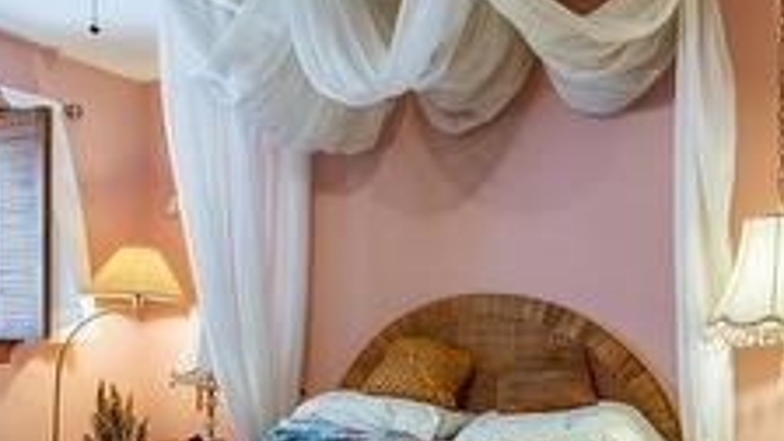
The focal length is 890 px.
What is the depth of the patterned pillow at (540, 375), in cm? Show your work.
Endpoints: (494, 386), (593, 375)
True size ≈ 35.5 cm
Size in pixels = sqrt((593 - 494)^2 + (386 - 375)^2) = 100 px
Depth = focal length * true size / size in pixels = 890 * 35.5 / 100 = 315.9 cm
